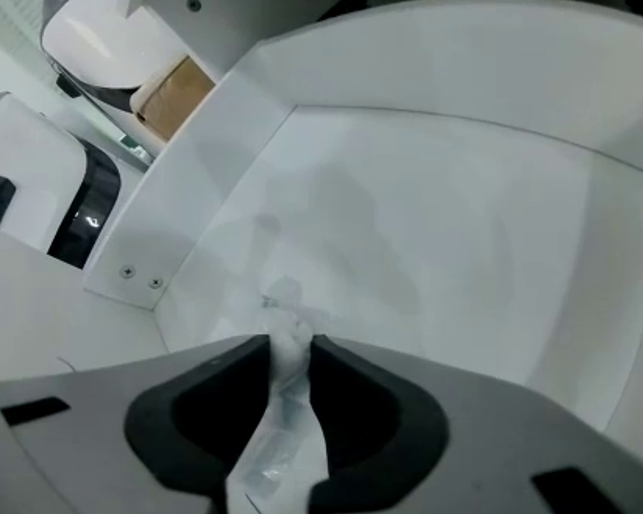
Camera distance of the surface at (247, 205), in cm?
21 cm
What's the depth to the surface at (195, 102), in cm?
26 cm
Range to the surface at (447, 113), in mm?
131 mm
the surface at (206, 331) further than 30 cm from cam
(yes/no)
no
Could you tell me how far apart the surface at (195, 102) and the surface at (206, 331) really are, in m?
0.30 m
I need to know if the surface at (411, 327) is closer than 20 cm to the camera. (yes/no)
yes
